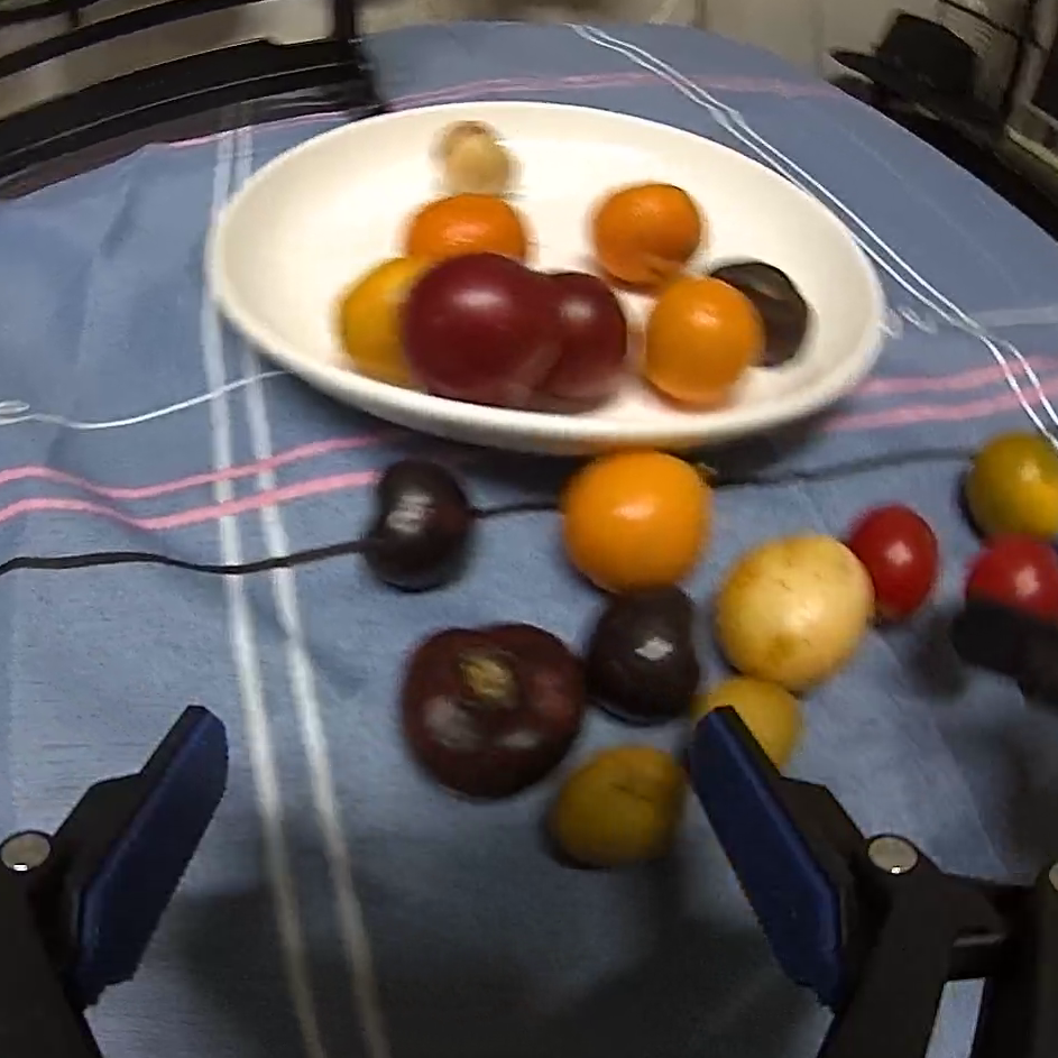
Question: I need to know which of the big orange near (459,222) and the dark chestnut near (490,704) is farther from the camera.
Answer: big orange

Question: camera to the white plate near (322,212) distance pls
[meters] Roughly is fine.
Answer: 0.27

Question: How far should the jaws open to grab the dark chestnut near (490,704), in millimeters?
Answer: 38

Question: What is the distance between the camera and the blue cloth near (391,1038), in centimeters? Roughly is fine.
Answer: 11

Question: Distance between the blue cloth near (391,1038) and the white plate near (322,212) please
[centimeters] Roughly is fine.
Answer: 29

